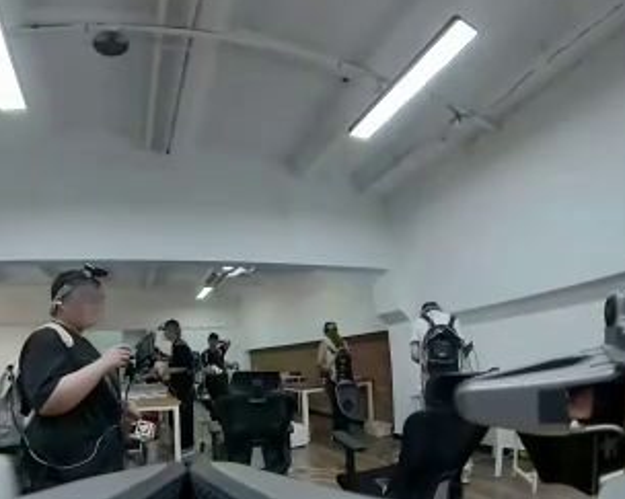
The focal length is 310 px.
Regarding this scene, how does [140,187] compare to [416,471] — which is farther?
[140,187]

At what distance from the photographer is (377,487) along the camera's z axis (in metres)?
1.43

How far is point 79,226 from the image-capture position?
235.7 centimetres

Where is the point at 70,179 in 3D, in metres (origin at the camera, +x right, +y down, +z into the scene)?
(-2.281, -0.821, 2.463)

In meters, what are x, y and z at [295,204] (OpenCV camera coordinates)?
(-0.193, -0.529, 3.761)

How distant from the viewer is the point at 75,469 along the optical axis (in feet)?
2.18

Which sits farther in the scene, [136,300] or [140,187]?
[136,300]

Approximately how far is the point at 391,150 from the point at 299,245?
1.65m

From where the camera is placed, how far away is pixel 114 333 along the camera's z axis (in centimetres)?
430.5

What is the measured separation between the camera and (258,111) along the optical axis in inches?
124.11

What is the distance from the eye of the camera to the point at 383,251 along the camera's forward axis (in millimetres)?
4222

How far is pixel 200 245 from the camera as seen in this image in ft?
9.67

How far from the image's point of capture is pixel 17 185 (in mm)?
2137

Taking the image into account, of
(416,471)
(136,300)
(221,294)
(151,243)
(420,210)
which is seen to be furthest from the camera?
(221,294)

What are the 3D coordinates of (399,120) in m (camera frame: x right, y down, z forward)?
(0.972, -1.375, 3.496)

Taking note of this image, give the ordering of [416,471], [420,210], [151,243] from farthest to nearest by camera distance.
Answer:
[420,210] > [151,243] > [416,471]

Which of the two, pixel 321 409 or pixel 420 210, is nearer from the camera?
pixel 420 210

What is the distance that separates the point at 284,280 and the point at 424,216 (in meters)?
2.71

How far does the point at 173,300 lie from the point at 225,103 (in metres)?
3.53

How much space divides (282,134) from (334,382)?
297.8 centimetres

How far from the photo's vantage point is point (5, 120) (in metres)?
2.08

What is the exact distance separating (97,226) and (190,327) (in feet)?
9.97

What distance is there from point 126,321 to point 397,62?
5.16m
